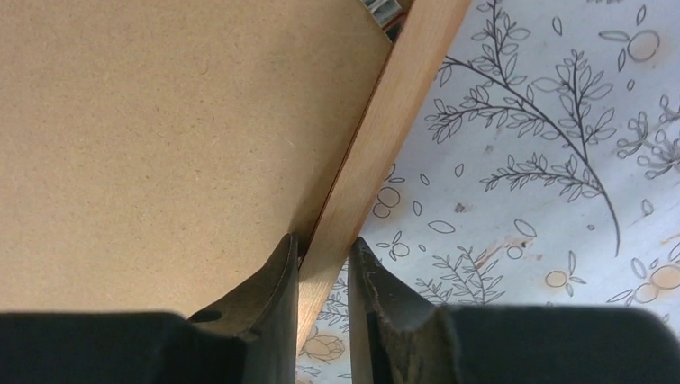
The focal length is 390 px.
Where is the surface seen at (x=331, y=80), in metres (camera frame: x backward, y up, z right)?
(-0.129, 0.037, -0.003)

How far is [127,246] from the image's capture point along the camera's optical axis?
0.517 feet

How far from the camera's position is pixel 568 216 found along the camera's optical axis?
0.149m

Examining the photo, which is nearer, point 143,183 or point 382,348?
point 382,348

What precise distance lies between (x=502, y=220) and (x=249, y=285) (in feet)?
0.338

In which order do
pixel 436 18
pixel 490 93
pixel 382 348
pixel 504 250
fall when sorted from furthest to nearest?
1. pixel 504 250
2. pixel 490 93
3. pixel 436 18
4. pixel 382 348

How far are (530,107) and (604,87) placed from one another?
23 millimetres

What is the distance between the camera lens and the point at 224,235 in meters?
0.153

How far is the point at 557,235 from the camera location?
15.3cm

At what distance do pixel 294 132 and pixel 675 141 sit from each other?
130 mm

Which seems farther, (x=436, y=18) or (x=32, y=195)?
(x=32, y=195)

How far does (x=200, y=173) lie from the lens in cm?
14.3

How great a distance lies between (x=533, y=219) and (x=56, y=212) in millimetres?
189

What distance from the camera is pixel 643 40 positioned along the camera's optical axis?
0.405 ft

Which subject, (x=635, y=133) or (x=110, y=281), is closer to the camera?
(x=635, y=133)

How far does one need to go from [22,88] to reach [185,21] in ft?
0.215

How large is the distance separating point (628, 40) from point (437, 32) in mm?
63

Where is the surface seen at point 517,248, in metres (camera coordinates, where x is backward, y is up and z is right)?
(-0.156, -0.023, 0.070)

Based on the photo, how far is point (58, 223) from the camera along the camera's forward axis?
0.154 m

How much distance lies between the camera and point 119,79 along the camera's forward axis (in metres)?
0.130

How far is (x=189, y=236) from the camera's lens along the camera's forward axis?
0.154 metres

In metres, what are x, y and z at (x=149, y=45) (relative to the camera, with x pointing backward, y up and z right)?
(-0.126, 0.048, -0.063)

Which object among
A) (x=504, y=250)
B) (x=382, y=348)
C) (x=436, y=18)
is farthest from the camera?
(x=504, y=250)
